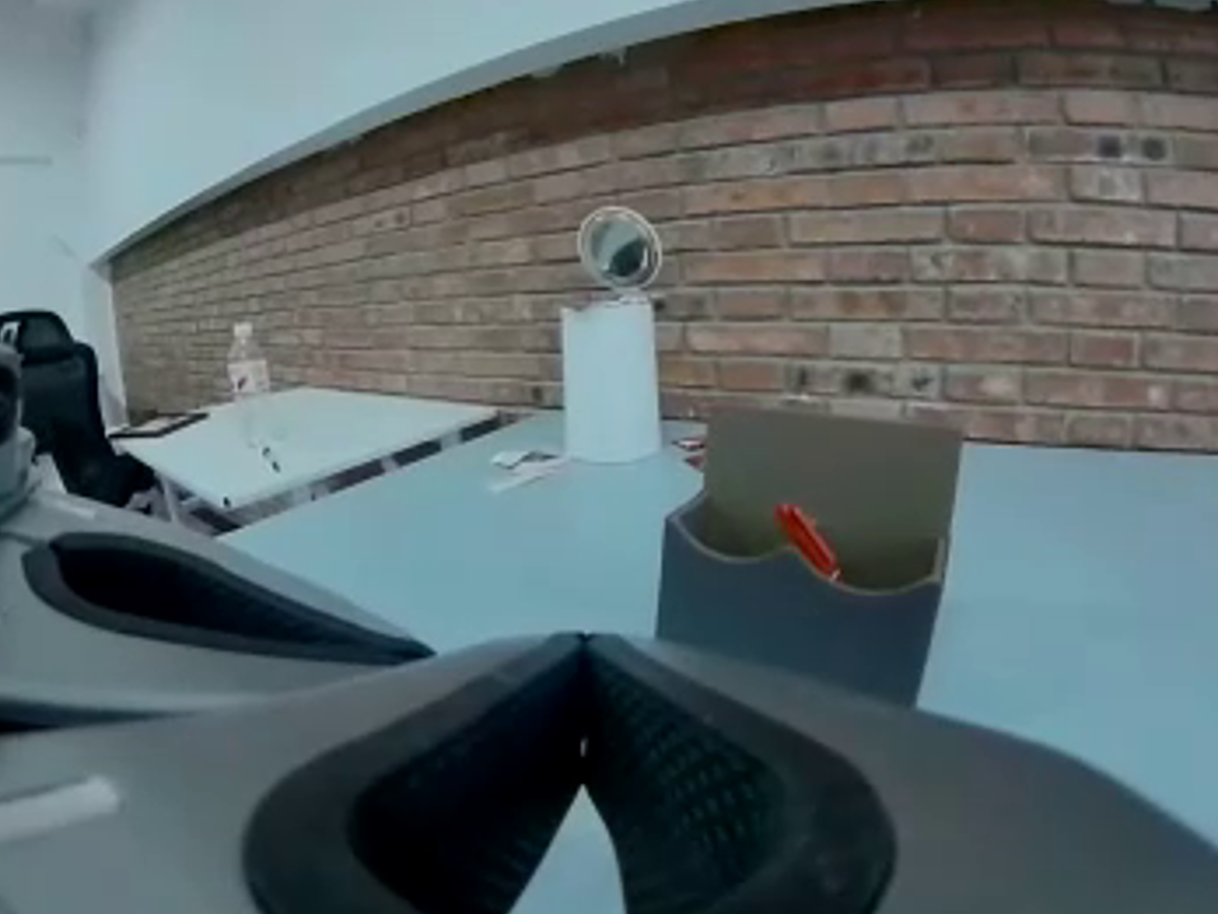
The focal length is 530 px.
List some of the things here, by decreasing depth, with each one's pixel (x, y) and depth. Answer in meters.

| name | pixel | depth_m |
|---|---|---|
| clear plastic bottle | [246, 369] | 0.845 |
| white table | [236, 460] | 0.801 |
| round mirror | [617, 246] | 0.767 |
| white cylinder | [610, 351] | 0.692 |
| gray storage box | [883, 495] | 0.273 |

